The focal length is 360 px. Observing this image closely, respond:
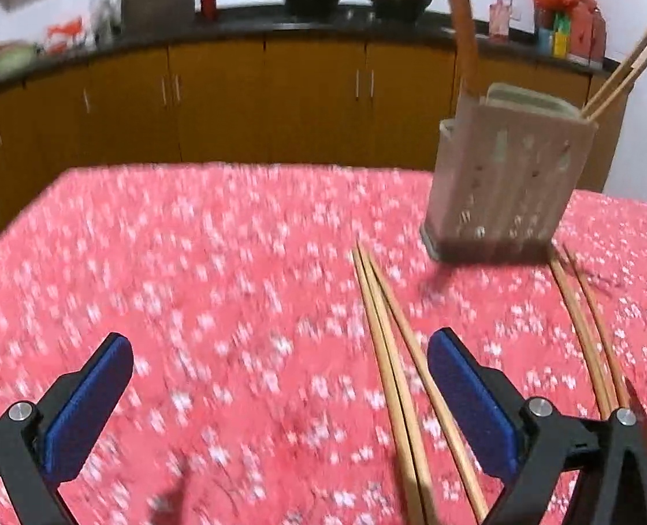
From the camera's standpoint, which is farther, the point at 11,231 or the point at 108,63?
the point at 108,63

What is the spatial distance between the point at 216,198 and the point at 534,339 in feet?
1.052

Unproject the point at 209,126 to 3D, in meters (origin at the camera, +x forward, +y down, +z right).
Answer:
(1.281, -0.537, -0.444)

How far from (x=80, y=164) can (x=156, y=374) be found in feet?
5.194

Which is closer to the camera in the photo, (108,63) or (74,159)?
(108,63)

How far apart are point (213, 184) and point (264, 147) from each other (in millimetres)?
1061

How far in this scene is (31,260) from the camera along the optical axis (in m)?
0.256

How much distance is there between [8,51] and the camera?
1061 mm

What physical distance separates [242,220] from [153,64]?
1.182m

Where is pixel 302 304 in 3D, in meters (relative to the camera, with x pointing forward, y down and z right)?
(0.250, 0.030, -0.014)

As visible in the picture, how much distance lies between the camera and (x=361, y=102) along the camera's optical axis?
127.3 centimetres

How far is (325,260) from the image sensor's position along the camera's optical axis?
28.9cm

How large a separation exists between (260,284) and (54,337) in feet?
0.537

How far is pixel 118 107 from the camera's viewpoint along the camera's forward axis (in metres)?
1.176

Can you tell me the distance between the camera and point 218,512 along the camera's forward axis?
13.7cm

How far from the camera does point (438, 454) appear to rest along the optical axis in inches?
6.61

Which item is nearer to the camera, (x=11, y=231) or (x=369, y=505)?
(x=369, y=505)

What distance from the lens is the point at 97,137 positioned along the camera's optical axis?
1242 mm

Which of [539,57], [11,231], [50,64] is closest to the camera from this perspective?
[11,231]

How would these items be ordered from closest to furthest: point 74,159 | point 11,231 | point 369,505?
point 369,505 → point 11,231 → point 74,159

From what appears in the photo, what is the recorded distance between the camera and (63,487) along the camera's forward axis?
12.5 cm

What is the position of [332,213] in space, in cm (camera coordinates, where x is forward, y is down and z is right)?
(34.4, -4.8, 0.9)

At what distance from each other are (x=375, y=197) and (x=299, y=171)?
97mm
